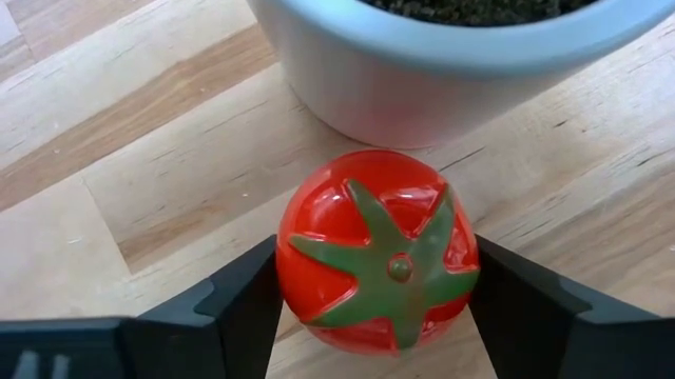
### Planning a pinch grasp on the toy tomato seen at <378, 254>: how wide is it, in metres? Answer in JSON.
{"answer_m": 0.049}

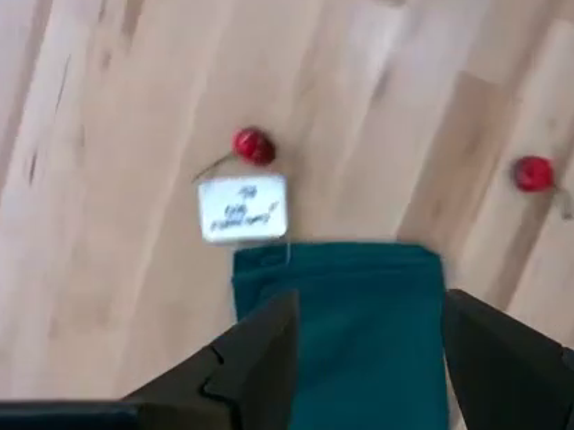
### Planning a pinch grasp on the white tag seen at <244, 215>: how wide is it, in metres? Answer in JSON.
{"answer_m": 0.050}

